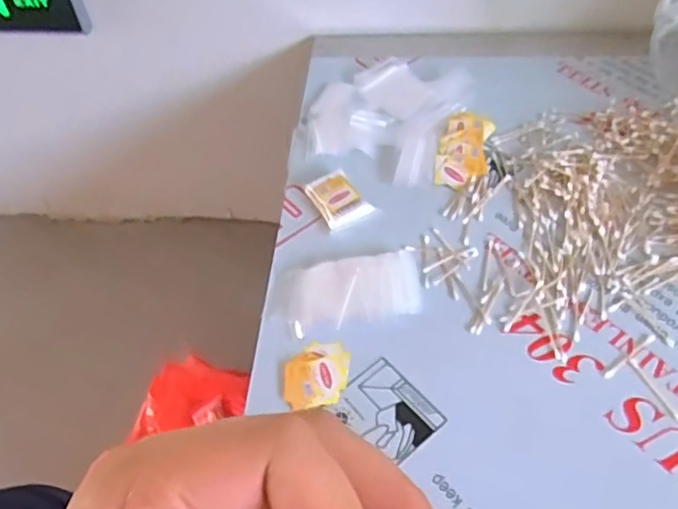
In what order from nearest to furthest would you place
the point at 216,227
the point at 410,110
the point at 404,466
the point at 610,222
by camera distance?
the point at 404,466
the point at 610,222
the point at 410,110
the point at 216,227

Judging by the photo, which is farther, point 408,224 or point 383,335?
point 408,224

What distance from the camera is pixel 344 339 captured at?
665 mm

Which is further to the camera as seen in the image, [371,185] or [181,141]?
[181,141]

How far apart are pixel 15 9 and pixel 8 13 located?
1.6 cm

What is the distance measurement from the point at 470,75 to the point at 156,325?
0.77 metres

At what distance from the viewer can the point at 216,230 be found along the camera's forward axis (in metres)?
1.40

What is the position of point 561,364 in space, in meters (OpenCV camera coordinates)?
(0.221, 0.110, 0.641)

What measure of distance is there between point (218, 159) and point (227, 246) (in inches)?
7.23

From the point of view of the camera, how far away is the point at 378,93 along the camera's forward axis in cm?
89.9

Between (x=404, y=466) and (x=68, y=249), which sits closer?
(x=404, y=466)

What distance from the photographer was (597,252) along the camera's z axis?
716mm

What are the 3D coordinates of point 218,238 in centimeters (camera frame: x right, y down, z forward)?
(-26.0, -3.4, 138.5)

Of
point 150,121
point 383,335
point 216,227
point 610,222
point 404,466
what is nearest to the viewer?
point 404,466

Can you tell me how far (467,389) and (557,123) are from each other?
41.3cm

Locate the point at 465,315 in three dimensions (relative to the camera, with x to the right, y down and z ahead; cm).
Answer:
(13.3, 6.5, 67.8)

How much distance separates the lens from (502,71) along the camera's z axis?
935mm

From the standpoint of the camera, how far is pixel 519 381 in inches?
24.95

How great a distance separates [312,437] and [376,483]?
0.02 metres

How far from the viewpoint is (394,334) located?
664mm

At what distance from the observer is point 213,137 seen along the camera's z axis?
130.3 centimetres

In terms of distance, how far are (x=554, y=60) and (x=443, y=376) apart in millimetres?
567

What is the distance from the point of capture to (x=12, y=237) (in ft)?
4.47
